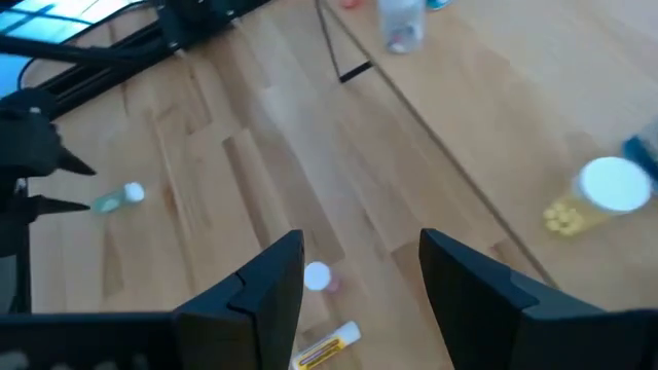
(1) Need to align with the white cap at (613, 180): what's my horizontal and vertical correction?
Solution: 12 centimeters to the right and 1 centimeter up in the gripper's frame.
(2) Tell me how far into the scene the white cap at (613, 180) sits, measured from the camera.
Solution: About 15 centimeters from the camera.
